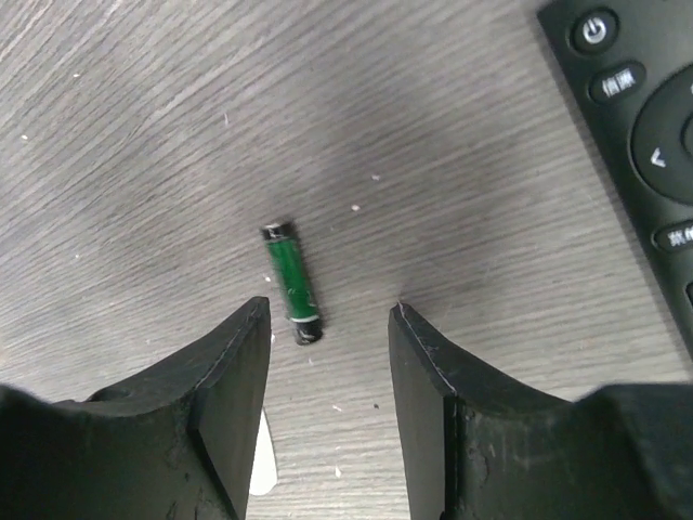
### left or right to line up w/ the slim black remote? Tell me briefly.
Right.

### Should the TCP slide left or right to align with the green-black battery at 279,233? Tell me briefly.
Easy: left.

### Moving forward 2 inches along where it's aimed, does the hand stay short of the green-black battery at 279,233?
no

